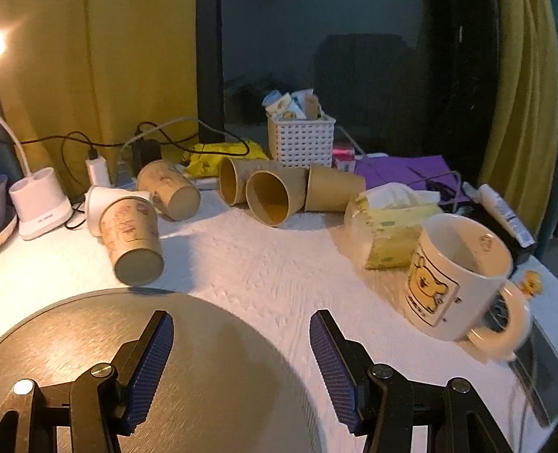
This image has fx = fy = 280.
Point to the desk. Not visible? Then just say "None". [268, 271]
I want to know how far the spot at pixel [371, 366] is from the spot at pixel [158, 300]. Approx. 226 millimetres.
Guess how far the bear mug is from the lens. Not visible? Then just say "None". Approx. 191 millimetres.
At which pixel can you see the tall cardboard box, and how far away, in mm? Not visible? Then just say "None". None
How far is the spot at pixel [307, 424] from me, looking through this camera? Approx. 160 millimetres.
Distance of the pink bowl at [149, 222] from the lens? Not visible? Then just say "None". None
